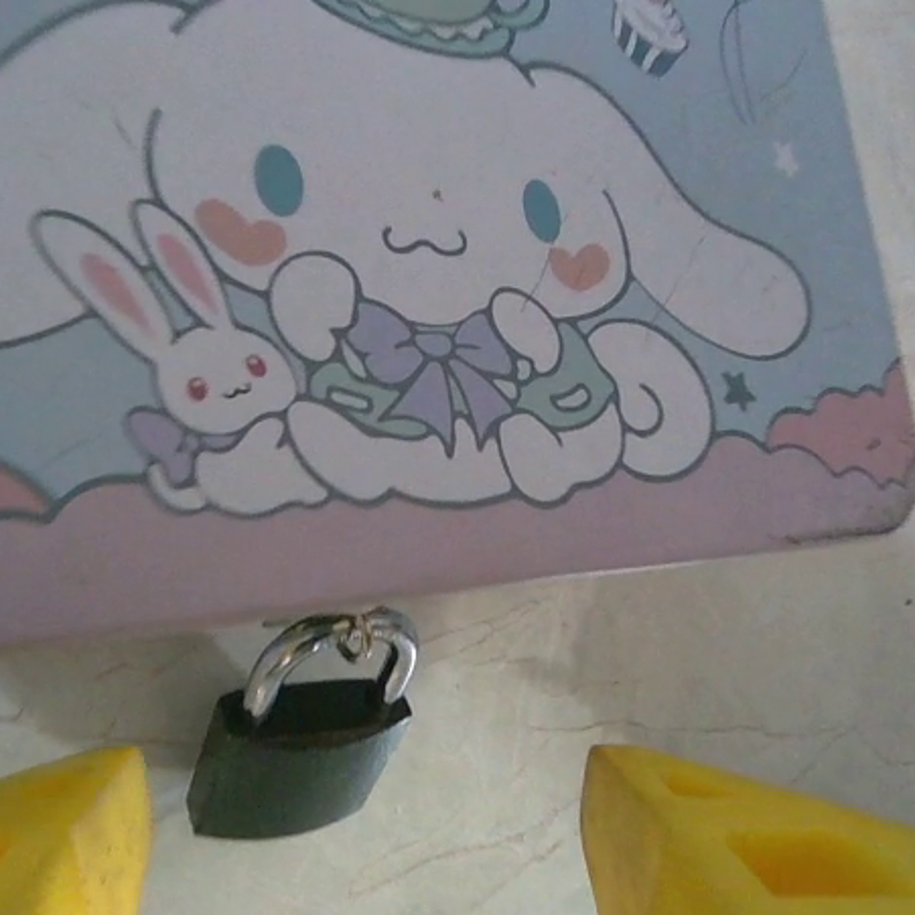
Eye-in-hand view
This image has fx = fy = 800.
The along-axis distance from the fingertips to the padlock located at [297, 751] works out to 0.02 metres.
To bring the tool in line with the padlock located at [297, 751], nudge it left.
